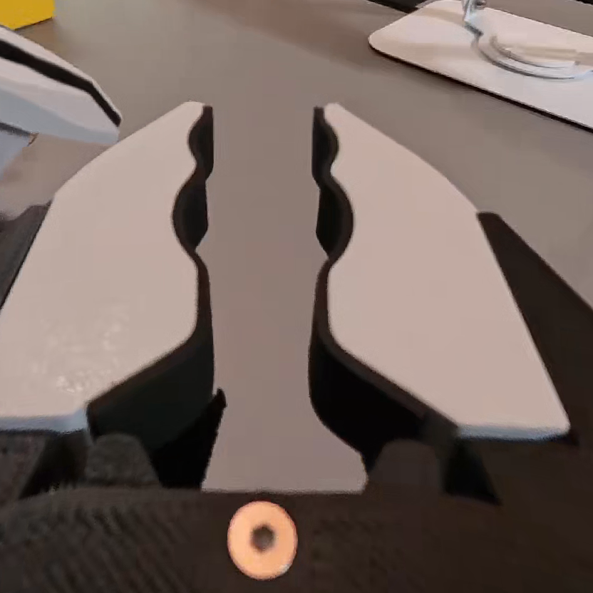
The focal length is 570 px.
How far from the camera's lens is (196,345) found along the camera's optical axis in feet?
0.249

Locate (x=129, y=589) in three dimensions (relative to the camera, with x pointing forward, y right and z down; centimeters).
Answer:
(5.5, -1.4, 2.3)

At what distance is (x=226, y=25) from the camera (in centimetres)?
43.3

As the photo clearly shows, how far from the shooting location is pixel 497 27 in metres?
0.459

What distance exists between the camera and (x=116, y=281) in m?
0.082

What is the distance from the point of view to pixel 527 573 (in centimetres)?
5.8

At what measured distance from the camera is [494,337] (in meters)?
0.080

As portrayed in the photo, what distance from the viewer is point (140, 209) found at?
9.3 cm

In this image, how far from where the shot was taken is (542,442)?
0.071 m

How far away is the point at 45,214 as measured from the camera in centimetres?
9.1
